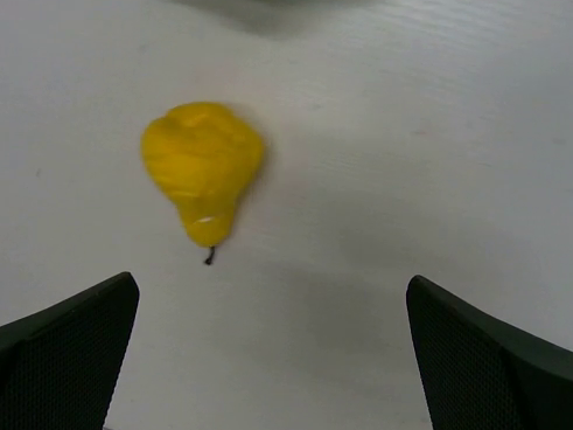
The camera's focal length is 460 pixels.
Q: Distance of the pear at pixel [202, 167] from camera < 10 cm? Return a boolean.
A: False
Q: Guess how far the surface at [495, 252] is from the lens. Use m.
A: Approximately 0.262 m.
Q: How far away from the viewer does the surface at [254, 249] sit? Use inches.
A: That's 11.3 in.
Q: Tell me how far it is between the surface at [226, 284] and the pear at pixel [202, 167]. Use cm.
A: About 10.3 cm, straight-line.
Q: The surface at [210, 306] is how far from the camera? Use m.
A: The surface at [210, 306] sits about 0.306 m away.
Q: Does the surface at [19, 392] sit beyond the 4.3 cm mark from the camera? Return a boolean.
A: True
